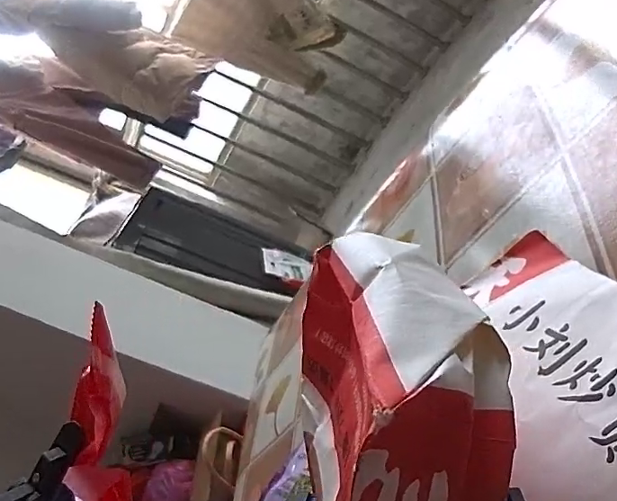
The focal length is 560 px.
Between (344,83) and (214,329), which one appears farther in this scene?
(344,83)

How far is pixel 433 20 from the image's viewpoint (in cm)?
214.1

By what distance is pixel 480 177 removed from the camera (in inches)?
12.75

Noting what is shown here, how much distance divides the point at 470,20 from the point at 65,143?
5.342 feet

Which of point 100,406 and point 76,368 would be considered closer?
point 100,406

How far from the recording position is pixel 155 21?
2.330 meters

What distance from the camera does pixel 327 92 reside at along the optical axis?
7.902 ft

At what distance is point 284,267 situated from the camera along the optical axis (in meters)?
1.867

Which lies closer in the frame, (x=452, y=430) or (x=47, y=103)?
(x=452, y=430)

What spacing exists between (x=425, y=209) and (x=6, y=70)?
2183mm

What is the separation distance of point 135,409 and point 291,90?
1.539 m

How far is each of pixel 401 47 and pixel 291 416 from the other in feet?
6.836

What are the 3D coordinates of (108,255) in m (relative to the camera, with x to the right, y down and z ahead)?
(-0.608, -0.007, 1.608)

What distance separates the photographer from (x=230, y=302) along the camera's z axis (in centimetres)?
168.1

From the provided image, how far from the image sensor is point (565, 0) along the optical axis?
0.323 metres

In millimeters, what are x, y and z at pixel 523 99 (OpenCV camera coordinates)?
(127, -99, 316)

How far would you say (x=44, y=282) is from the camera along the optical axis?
4.567 feet

